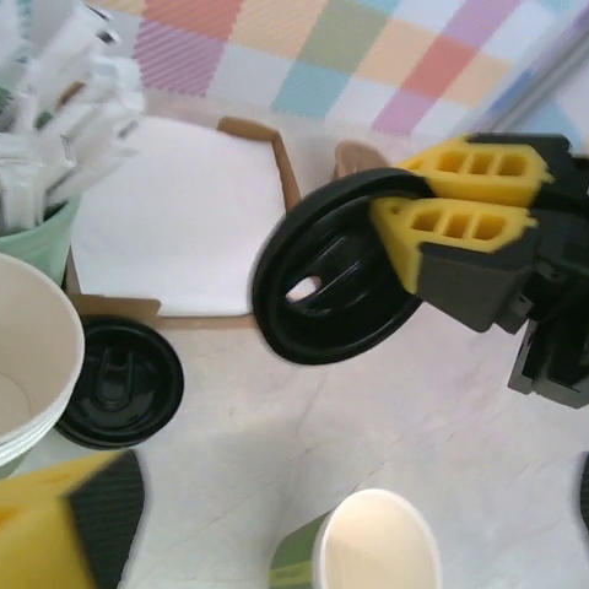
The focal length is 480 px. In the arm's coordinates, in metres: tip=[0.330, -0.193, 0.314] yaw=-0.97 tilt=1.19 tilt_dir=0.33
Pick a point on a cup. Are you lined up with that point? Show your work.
Cup: pixel (371, 554)
Spot straight below the gripper: below the picture
Offset right in the picture ≈ 0.172 m
Offset up in the picture ≈ 0.036 m
Picture right, in the arm's axes = (cos(yaw), sin(yaw)) = (cos(-0.97), sin(-0.97)) = (0.565, -0.825)
Picture up, in the arm's axes = (-sin(yaw), cos(yaw)) = (0.825, 0.565)
Move = offset right × picture right + offset up × picture up = 0.172 × (0.565, -0.825) + 0.036 × (0.825, 0.565) = (0.127, -0.122) m
Target = tip + move = (0.330, -0.193) + (0.127, -0.122) = (0.457, -0.315) m
Length of the move = √(0.127² + (-0.122)²) = 0.176 m
Lined up (within 0.02 m)? 0.176 ≥ 0.02, so no
